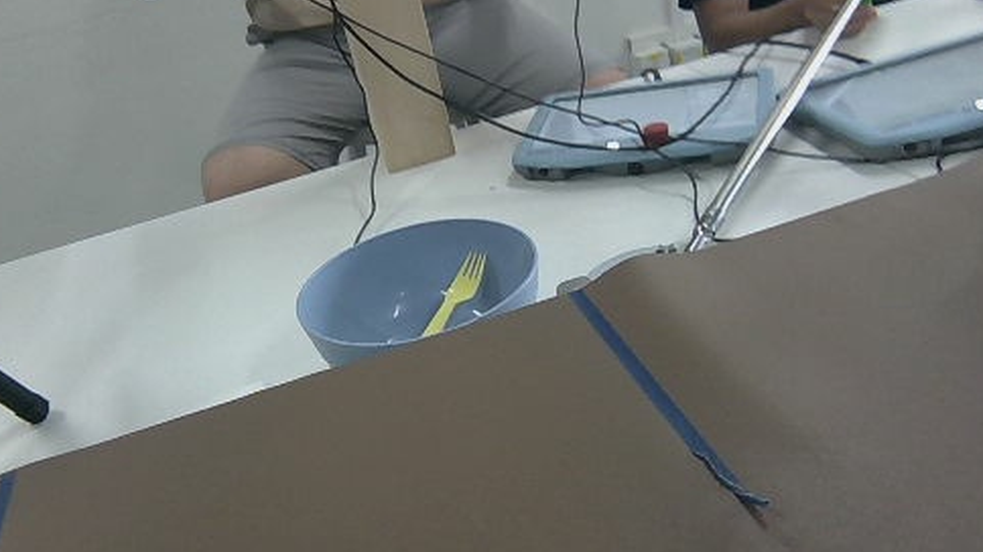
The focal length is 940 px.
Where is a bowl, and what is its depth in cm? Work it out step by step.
Location: (372, 297)
Edges: (299, 320), (532, 244)
Apparent size = √((532 − 299)² + (320 − 244)²) = 245 px
Actual size ≈ 19.6 cm
Distance from the camera = focal length × actual size ÷ apparent size = 940 × 19.6 ÷ 245 = 75.2 cm
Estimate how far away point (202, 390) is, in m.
0.85
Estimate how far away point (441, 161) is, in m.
1.21
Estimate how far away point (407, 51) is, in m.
1.16
